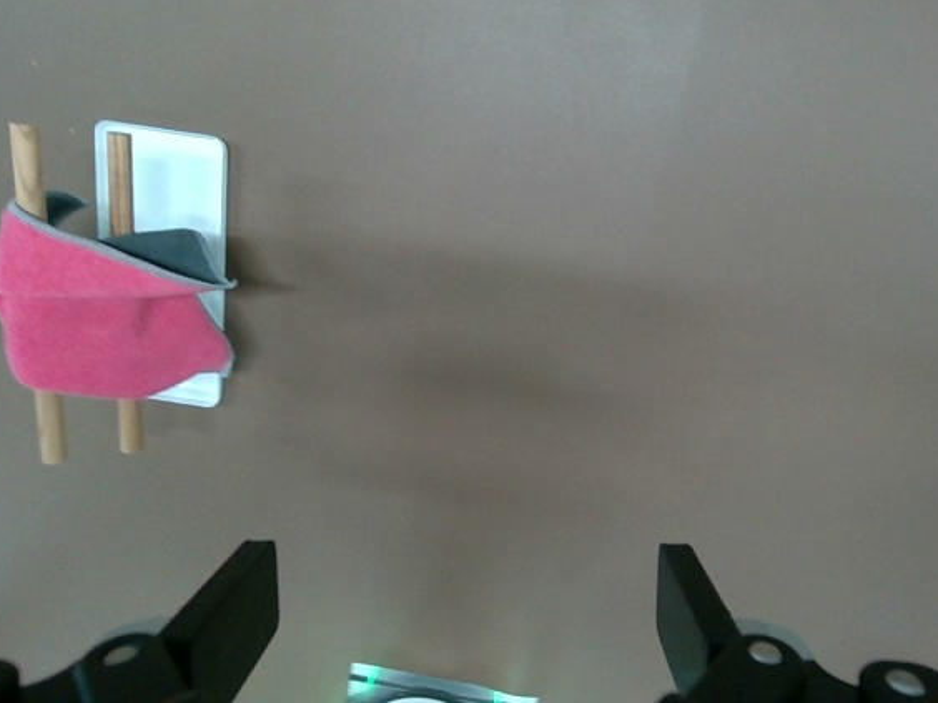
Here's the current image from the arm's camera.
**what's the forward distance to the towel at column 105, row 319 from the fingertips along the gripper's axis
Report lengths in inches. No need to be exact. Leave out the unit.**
11

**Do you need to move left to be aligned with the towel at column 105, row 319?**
Yes

